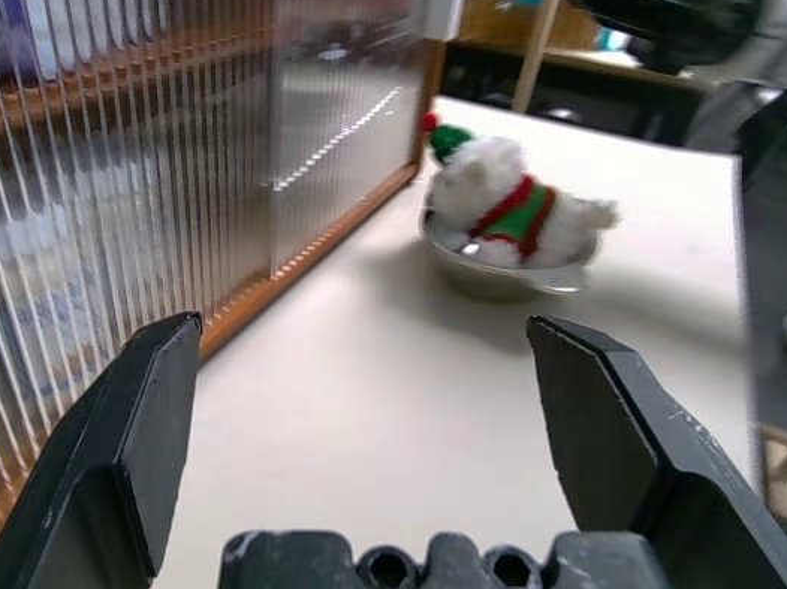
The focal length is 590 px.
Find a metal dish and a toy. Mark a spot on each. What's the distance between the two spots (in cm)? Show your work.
Metal dish: at (482, 280), depth ~ 38.0 cm
Toy: at (498, 219), depth ~ 39.3 cm
Difference across the image ~ 4.4 cm
Depth difference = 39.3 - 38.0 = 1.3 cm
Distance = sqrt(difference across the image**2 + depth difference**2) = sqrt(4.4**2 + 1.3**2) = 4.6 cm
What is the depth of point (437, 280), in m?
0.413
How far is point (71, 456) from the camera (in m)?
0.068
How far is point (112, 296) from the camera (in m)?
0.256
